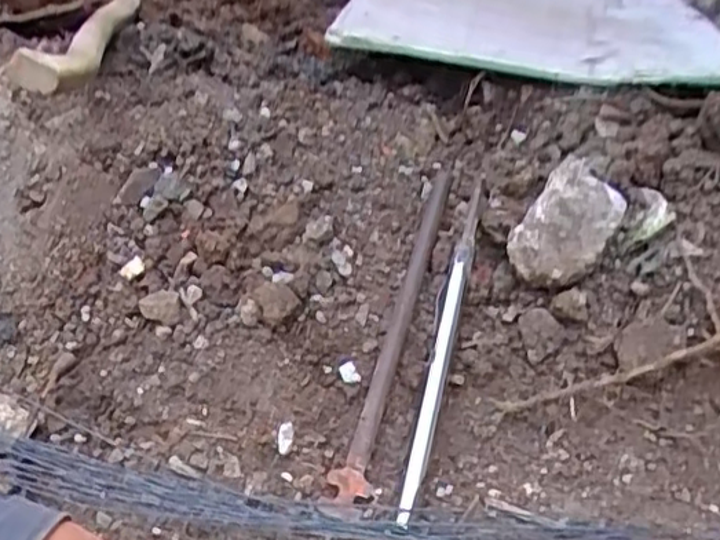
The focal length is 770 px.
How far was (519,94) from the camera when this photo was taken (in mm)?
1046

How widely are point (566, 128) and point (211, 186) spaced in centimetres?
45.5

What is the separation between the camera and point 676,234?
88.7 centimetres

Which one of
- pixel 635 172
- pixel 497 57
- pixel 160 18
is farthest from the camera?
pixel 160 18

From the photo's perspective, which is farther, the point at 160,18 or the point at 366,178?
the point at 160,18

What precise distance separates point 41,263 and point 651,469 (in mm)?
725

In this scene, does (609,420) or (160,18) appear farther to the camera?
(160,18)

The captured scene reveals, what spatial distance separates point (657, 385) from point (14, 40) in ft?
3.27

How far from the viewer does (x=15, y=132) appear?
97.6 cm

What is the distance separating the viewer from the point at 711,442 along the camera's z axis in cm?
82.6

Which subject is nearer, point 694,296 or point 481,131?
point 694,296

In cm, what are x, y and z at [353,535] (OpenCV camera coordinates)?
(-0.7, 26.1, 75.8)

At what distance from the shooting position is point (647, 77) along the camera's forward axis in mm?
1023

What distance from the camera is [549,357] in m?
0.86

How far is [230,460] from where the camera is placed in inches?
32.97

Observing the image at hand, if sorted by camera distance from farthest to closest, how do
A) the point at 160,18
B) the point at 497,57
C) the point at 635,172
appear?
the point at 160,18, the point at 497,57, the point at 635,172

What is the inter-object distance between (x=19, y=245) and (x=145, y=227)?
15.1 cm

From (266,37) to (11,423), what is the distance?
2.382 feet

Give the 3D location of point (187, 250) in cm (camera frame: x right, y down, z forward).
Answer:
(-20.7, -2.4, 92.0)

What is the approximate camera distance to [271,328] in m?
0.88

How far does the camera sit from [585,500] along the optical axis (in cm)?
81.8

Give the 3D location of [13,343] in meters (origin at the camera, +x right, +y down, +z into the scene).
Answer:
(-0.401, 0.085, 0.873)

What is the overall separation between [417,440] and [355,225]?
272mm
